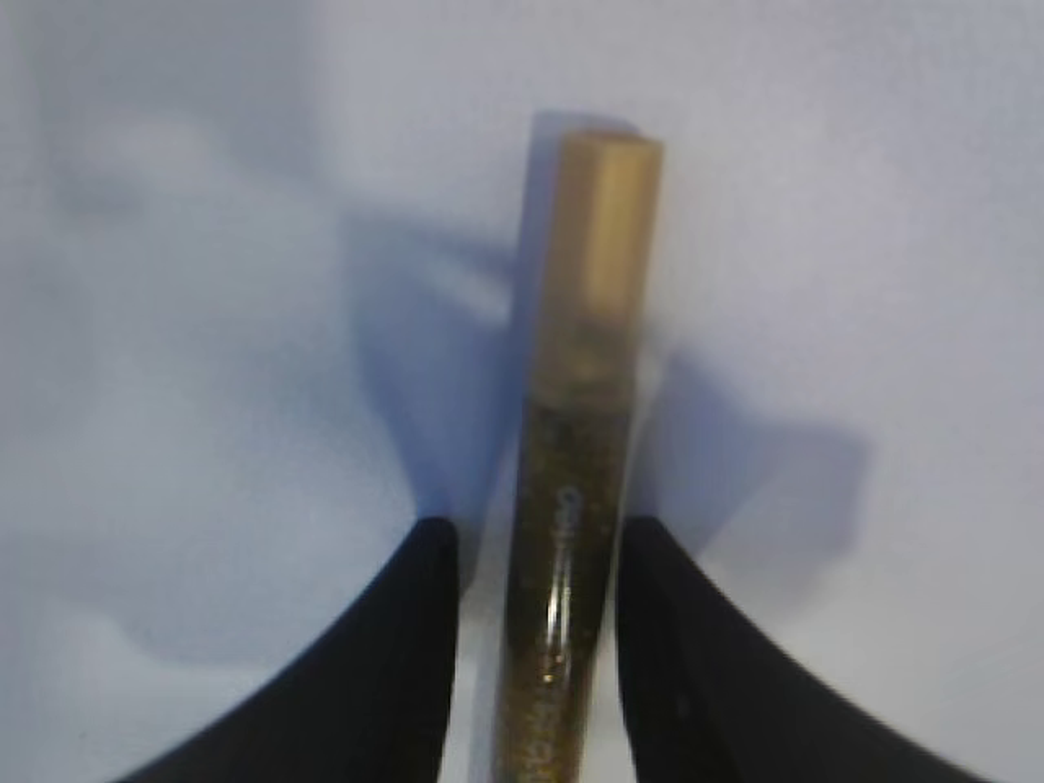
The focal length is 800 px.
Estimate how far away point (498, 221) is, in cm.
10.0
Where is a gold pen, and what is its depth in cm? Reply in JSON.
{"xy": [581, 382], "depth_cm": 9.6}
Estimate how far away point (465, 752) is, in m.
0.134
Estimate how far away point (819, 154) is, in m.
0.097
